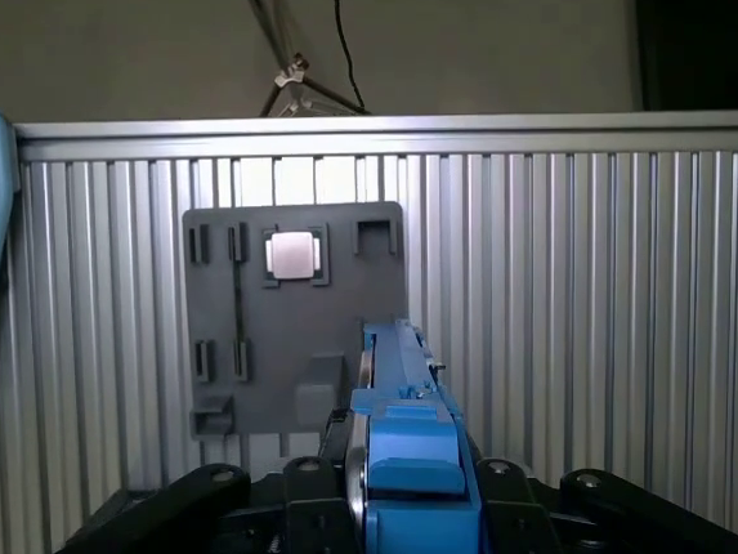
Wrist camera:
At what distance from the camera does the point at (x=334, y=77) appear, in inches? about 49.7in
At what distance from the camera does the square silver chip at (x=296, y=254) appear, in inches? about 18.1in
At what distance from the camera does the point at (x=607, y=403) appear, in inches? about 19.5in
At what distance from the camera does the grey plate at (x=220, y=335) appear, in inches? about 18.7in
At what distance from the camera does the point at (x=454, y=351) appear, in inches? about 19.2in
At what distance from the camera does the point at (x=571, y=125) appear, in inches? about 18.9in
